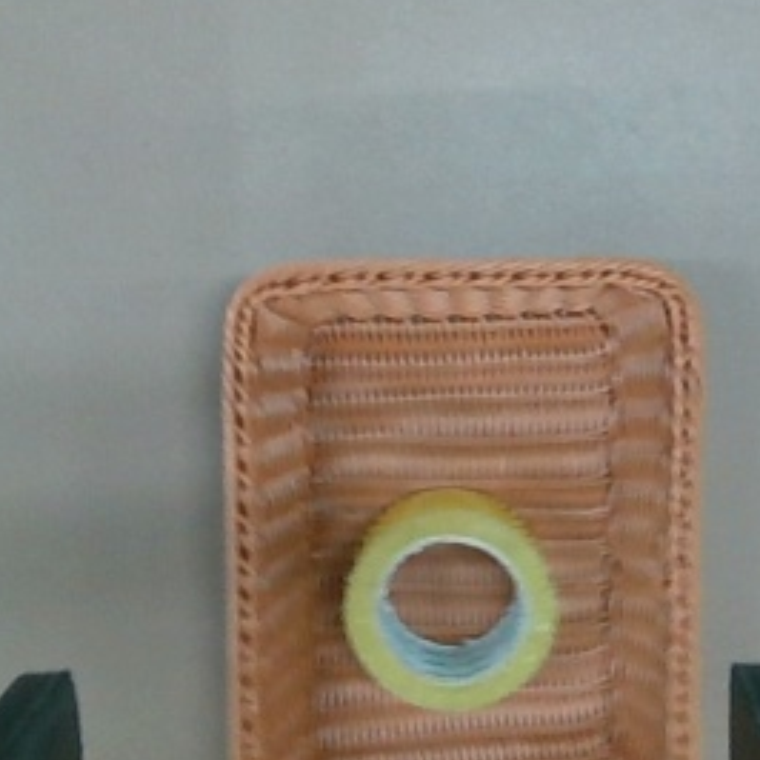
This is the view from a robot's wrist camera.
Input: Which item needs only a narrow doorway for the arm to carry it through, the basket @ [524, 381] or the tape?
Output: The tape.
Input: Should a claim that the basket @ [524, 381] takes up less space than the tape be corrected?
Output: Yes.
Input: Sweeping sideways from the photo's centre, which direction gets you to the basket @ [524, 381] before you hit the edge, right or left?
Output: Right.
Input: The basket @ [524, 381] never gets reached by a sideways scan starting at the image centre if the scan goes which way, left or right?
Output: Left.
